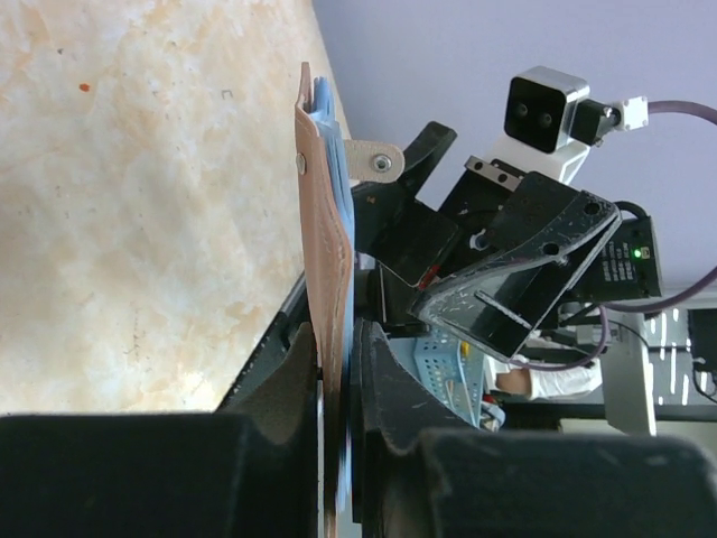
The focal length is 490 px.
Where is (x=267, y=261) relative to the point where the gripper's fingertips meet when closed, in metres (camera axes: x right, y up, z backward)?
(-0.083, 0.026, -0.311)

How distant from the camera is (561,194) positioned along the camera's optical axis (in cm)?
27.4

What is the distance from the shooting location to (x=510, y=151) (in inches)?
12.63

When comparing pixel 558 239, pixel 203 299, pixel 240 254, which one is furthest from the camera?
pixel 240 254

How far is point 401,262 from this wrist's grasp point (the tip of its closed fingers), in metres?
0.18

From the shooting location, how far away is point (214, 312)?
1.252 feet

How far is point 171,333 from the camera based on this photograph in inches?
13.20

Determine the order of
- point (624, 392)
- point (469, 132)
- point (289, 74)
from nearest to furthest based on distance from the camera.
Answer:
1. point (289, 74)
2. point (469, 132)
3. point (624, 392)

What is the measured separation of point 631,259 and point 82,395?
34.3 centimetres

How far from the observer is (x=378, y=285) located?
46.7cm

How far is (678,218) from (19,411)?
2.641ft

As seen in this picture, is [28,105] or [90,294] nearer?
[28,105]

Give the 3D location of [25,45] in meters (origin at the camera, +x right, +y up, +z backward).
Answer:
(-0.179, 0.120, -0.252)

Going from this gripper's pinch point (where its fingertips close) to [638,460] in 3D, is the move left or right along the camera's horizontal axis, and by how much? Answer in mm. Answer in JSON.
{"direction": "right", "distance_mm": 24}

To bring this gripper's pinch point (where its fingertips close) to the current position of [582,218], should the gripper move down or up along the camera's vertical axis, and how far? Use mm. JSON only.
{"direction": "up", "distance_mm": 46}

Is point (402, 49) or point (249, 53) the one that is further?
point (402, 49)

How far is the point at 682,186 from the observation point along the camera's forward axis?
68.3 cm

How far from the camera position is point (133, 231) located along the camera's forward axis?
0.31 metres

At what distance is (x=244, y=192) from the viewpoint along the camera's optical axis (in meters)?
0.44

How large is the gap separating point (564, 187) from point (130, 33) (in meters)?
0.30

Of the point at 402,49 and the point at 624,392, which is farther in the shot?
the point at 624,392

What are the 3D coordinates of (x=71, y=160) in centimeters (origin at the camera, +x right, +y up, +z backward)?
(-16.6, 6.3, -27.3)

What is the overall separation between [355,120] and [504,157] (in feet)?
1.52

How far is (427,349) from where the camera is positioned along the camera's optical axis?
851 mm

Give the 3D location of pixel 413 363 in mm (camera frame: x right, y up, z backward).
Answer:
(97, -168, -865)

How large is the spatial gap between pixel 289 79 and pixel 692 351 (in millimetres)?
827

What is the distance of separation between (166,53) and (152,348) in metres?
0.22
